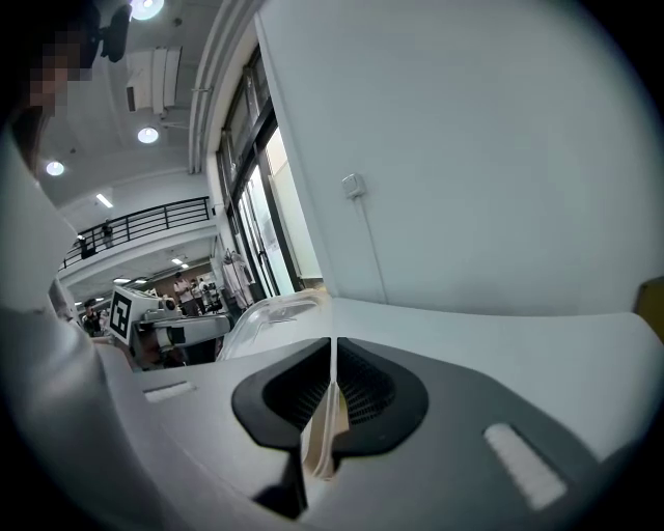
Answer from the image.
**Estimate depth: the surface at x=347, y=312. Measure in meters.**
0.665 m

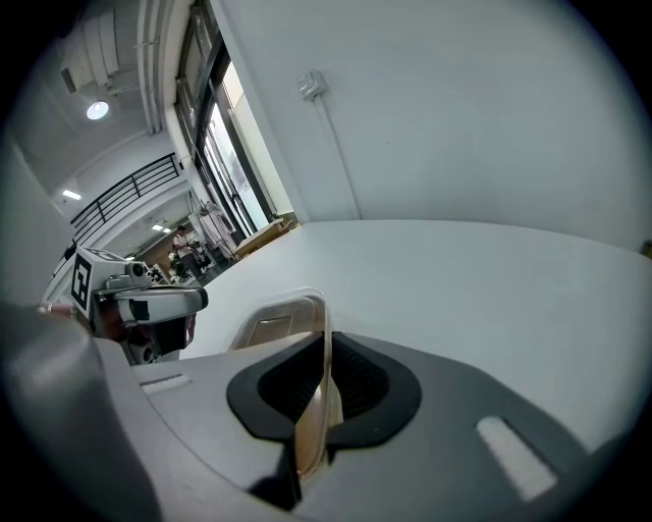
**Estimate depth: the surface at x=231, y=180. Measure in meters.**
1.835 m

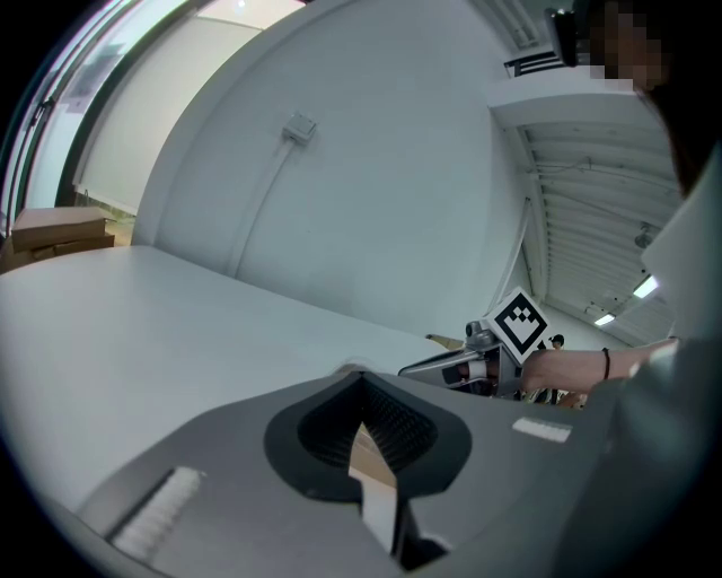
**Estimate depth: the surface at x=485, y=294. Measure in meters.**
1.299 m

